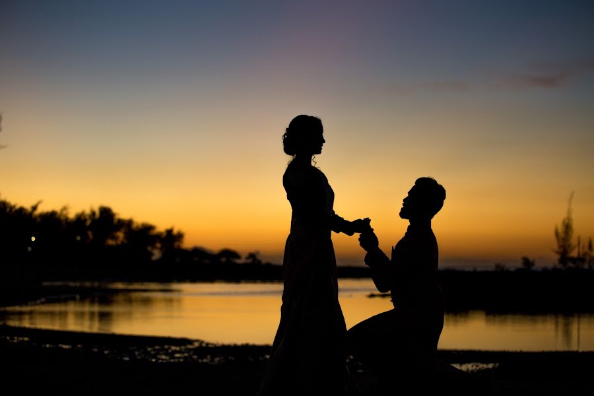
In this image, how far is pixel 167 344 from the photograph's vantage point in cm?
2108

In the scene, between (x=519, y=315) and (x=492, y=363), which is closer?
(x=492, y=363)

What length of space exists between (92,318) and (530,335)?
66.5 feet

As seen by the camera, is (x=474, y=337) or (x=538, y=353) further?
(x=474, y=337)

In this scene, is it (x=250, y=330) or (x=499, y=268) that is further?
(x=499, y=268)

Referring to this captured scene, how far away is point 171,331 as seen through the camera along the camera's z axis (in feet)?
87.8

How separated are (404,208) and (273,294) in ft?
184

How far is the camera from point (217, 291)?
6712cm

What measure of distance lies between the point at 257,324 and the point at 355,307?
1171 cm

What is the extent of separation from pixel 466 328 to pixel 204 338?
480 inches

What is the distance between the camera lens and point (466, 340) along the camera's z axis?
24688mm

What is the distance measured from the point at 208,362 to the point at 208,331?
11.6 meters

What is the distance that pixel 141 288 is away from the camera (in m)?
72.0

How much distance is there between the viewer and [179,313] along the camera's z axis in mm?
36094

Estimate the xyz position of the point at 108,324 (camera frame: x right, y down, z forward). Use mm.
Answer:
(-8428, 5653, 29266)

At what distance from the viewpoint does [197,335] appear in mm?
25281

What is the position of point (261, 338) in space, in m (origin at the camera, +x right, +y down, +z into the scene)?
(-1.32, 5.18, 24.05)

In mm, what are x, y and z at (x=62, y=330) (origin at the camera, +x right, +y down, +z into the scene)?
(-8830, 4980, 24625)

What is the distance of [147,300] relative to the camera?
48.4 meters

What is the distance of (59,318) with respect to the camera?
31.4 m

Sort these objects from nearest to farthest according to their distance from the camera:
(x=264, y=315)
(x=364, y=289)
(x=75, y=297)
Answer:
(x=264, y=315) → (x=75, y=297) → (x=364, y=289)

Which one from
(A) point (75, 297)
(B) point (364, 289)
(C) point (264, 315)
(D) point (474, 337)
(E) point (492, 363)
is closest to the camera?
(E) point (492, 363)

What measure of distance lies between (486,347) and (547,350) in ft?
6.44
